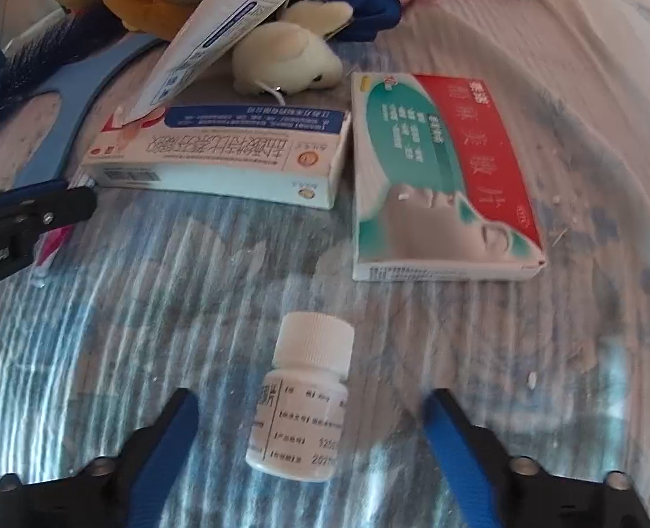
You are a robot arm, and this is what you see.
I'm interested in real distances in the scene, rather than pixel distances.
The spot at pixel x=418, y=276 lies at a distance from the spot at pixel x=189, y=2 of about 0.190 meters.
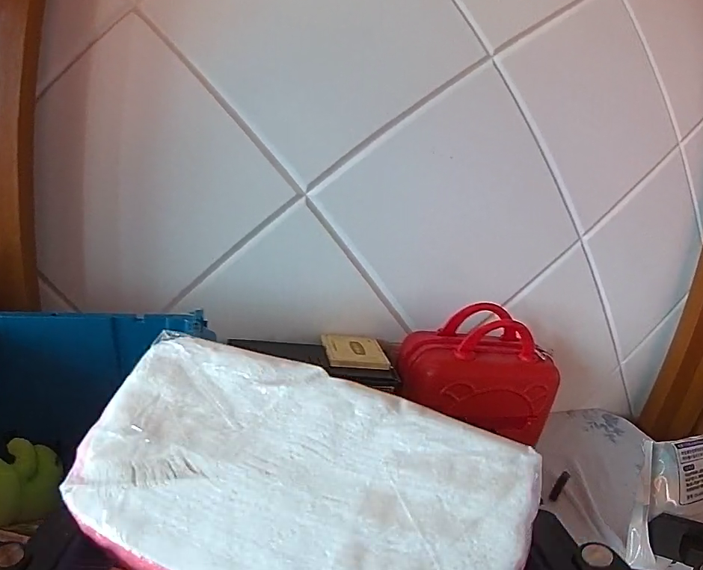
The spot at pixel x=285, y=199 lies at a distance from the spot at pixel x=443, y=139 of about 0.293 meters.
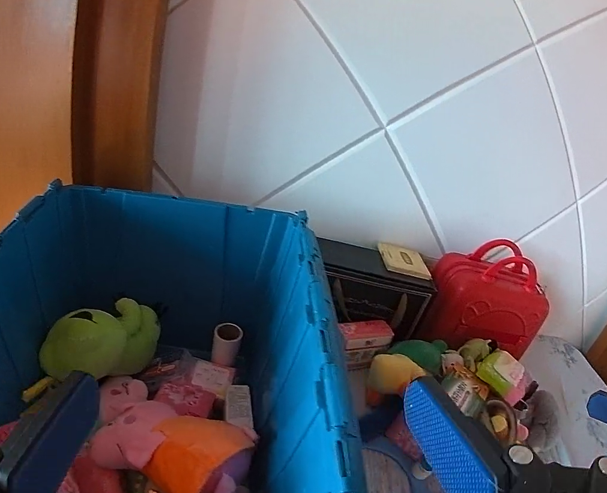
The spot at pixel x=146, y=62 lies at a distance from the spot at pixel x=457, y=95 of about 0.584 meters.
